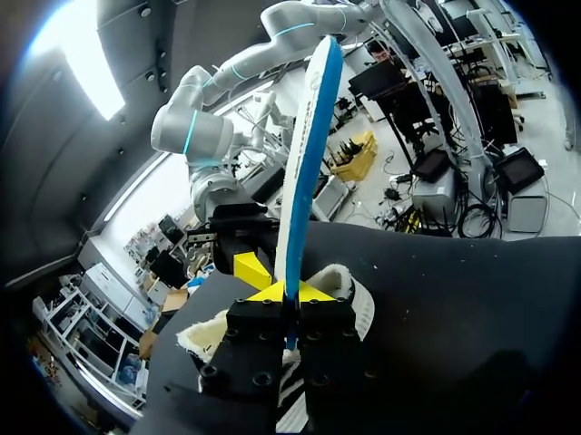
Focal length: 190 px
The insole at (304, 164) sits 3.0 in from the camera.
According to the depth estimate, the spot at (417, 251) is 7.0 in from the camera.
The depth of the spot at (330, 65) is 2.3 in.
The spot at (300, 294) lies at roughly 3.7 in from the camera.
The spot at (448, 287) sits 4.7 in from the camera.
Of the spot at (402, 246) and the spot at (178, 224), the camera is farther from the spot at (178, 224).
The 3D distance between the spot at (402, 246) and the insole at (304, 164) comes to 7.3 in.
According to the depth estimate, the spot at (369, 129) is 137.4 in from the camera.
